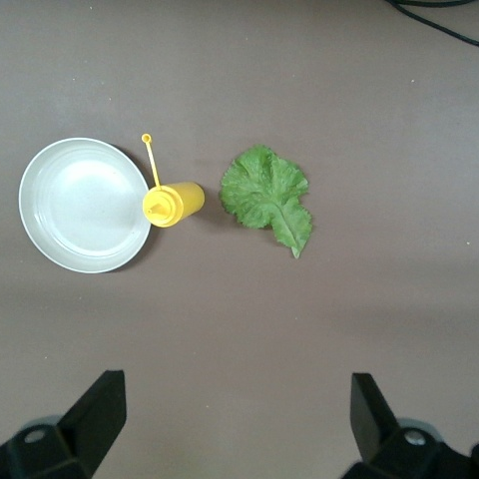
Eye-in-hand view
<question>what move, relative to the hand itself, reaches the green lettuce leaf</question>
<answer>Estimate: 0.3 inches to the right, 3.7 inches up and 16.1 inches forward.</answer>
